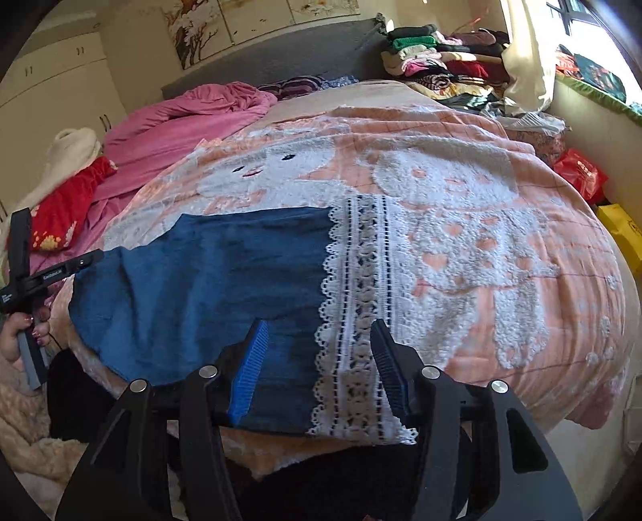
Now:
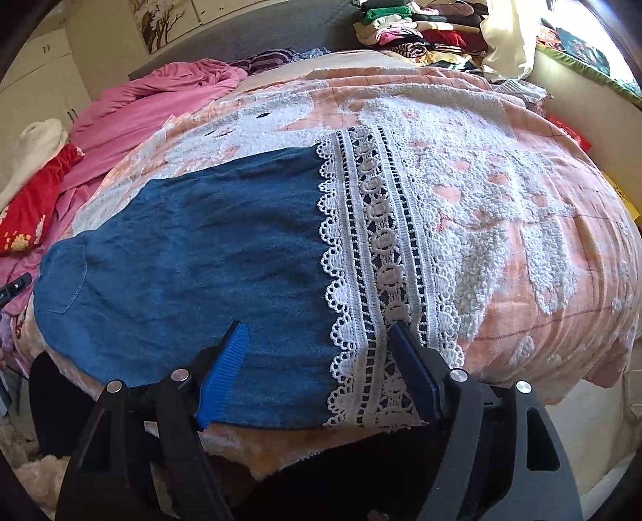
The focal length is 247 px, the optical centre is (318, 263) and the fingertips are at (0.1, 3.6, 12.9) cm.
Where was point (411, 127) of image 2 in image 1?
[417, 188]
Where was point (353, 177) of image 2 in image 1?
[354, 242]
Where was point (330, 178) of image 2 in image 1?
[336, 240]
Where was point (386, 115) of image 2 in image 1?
[396, 173]
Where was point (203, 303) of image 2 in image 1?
[226, 333]
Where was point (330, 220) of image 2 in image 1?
[331, 278]
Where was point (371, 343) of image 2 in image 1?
[340, 371]
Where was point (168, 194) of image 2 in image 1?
[201, 232]
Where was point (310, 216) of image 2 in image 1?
[316, 273]
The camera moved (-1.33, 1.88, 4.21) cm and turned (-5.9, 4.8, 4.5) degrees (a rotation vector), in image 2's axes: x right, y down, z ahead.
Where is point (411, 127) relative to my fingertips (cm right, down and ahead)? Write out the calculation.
Match in image 1: (417, 188)
Lens distortion: too large to triangulate
Depth by eye ≈ 21.5 cm
Right of the camera ≈ 9.7 cm
Down from the camera ≈ -14.2 cm
From the fingertips = (right, down, depth) - fingertips = (9.7, -14.2, 21.5) - (0.1, 3.6, 12.9) = (9.6, -17.8, 8.6) cm
Would the fingertips close on that exact spot? no
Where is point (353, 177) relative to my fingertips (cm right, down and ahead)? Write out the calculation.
Match in image 1: (354, 242)
Lens distortion: too large to triangulate
Depth by eye ≈ 15.3 cm
Right of the camera ≈ 2.3 cm
Down from the camera ≈ -5.6 cm
From the fingertips = (right, down, depth) - fingertips = (2.3, -5.6, 15.3) - (0.1, 3.6, 12.9) = (2.2, -9.2, 2.4) cm
Would the fingertips close on that exact spot? no
